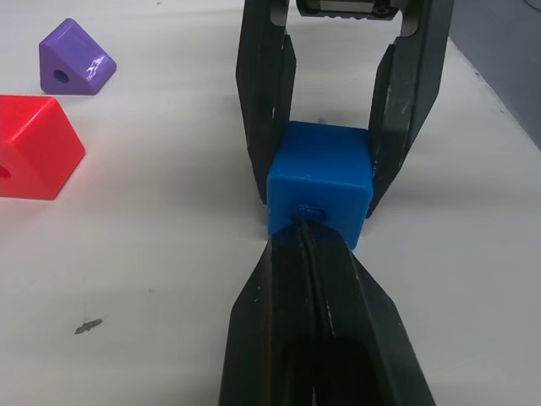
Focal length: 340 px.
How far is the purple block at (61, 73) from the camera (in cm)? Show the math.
True size ~ 3.8 cm
Endpoints: (44, 91), (94, 41)
Apparent size = sqrt((94 - 44)**2 + (91 - 41)**2) = 71 px
Distance = focal length * true size / apparent size = 340 * 3.8 / 71 = 18.2 cm
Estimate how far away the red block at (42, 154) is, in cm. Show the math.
True size ~ 3.9 cm
Endpoints: (42, 96), (42, 198)
Apparent size = 198 - 96 = 102 px
Distance = focal length * true size / apparent size = 340 * 3.9 / 102 = 13.0 cm
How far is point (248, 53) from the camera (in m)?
0.100
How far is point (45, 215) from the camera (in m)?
0.127
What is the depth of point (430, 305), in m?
0.097
